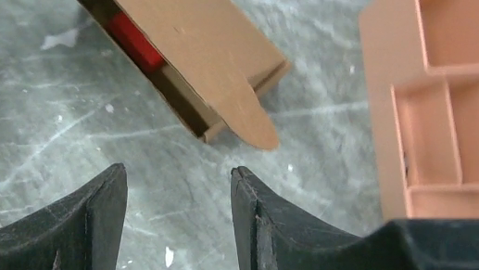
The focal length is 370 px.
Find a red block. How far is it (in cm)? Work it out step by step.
Location: (121, 27)
Edge pixels: (113, 18), (156, 69)
Span in the image = √((156 - 113)² + (69 - 18)²) = 67 px
Real span ≈ 6.0 cm
Distance from the camera = focal length × real span / span in the image = 370 × 6.0 / 67 = 33.1 cm
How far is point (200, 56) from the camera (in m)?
0.185
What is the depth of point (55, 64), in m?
0.342
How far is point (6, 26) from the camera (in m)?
0.349
